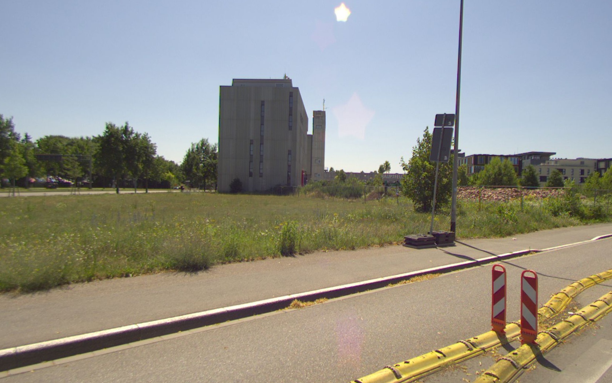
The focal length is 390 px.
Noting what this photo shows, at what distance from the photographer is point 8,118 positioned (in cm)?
7196

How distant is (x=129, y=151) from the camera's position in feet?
195

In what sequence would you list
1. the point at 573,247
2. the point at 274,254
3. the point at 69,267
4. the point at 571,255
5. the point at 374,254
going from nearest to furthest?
the point at 69,267 → the point at 274,254 → the point at 374,254 → the point at 571,255 → the point at 573,247

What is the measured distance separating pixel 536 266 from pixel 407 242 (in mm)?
3035

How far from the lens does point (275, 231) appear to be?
9783 millimetres

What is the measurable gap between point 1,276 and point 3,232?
5.79 metres

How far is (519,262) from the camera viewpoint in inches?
340

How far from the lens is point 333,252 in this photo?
860cm

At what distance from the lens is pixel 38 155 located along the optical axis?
256 feet

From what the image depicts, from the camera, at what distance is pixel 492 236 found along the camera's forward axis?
44.7 ft

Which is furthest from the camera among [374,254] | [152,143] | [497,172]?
[497,172]

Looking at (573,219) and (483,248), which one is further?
(573,219)

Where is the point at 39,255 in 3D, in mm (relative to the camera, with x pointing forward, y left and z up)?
(6204, 4103, -947)

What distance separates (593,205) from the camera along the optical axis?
23.4 meters

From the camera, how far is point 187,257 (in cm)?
676

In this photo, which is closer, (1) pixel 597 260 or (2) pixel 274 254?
(2) pixel 274 254

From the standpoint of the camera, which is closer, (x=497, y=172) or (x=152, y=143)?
(x=152, y=143)

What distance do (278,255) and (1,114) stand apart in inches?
3297

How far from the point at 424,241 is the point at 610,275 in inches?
156

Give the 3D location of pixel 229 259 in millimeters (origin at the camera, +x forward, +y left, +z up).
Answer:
(7385, 1413, -1234)

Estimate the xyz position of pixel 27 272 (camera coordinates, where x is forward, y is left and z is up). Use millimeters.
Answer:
(5365, 3699, -1042)

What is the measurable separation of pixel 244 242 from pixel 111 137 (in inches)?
2342

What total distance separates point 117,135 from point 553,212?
5672 centimetres
